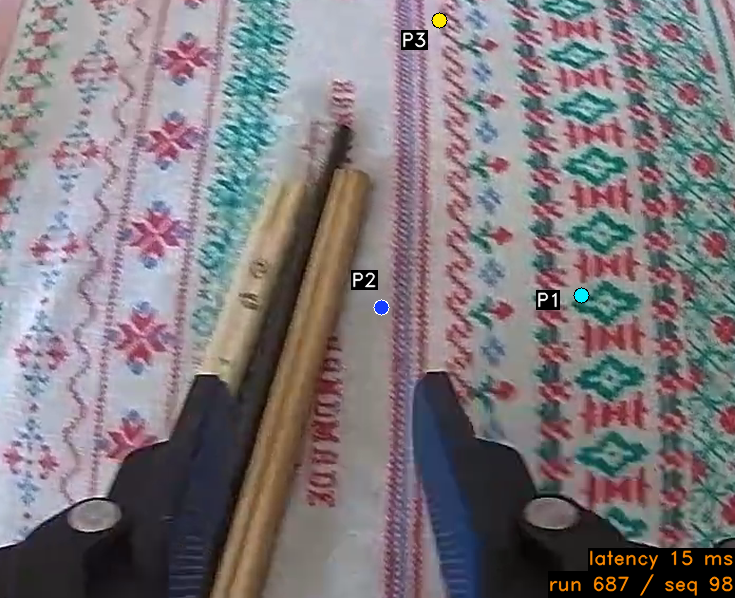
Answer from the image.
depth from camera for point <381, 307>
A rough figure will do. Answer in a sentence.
Looking through the camera, point <381, 307> is about 16 cm away.
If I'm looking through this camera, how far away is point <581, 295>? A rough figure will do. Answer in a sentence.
The camera is separated from point <581, 295> by 15 cm.
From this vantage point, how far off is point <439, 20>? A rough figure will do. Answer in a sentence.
The z-distance from the camera to point <439, 20> is 17 cm.
